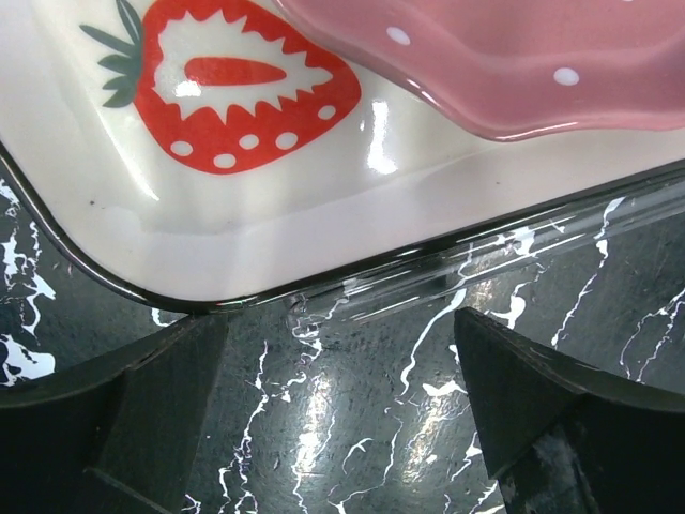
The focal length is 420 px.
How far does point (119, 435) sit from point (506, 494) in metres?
0.089

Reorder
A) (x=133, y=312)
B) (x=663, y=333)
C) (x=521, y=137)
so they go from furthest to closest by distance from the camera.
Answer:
(x=663, y=333) → (x=133, y=312) → (x=521, y=137)

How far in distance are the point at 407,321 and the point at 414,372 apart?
27 mm

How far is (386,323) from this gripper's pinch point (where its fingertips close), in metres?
0.022

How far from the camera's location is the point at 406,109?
0.117m

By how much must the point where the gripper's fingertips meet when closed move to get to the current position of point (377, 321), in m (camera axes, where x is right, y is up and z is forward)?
(0.015, -0.004, 0.011)

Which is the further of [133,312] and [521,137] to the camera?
[133,312]

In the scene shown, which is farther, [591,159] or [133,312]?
[133,312]

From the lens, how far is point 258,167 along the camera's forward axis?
0.122m

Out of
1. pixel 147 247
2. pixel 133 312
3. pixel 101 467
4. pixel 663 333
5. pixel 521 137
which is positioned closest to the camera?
pixel 101 467

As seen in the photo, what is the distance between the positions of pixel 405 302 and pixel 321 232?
0.046 metres

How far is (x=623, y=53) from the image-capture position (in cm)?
10.9

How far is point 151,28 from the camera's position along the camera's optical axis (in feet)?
0.335

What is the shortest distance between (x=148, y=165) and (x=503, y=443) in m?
0.121

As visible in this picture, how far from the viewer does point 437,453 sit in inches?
7.97

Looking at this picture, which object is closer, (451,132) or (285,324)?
(451,132)

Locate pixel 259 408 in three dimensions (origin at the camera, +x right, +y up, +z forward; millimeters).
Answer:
(-36, -63, 176)

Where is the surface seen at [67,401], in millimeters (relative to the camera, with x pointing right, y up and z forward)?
(-42, -22, 64)

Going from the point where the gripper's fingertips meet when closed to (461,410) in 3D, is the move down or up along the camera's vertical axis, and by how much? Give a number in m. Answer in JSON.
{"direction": "down", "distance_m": 0.049}

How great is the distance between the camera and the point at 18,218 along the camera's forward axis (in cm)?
12.7

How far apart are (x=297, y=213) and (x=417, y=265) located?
0.159 feet

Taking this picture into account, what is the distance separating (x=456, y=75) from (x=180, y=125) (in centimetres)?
7.4

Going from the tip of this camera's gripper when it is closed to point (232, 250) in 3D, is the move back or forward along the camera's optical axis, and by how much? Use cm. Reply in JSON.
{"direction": "back", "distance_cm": 1.9}

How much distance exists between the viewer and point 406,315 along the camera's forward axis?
160 millimetres

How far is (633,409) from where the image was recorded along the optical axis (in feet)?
0.194

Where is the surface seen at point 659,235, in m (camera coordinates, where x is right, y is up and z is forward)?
(0.117, 0.010, 0.153)

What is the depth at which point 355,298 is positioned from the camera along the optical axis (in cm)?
15.3
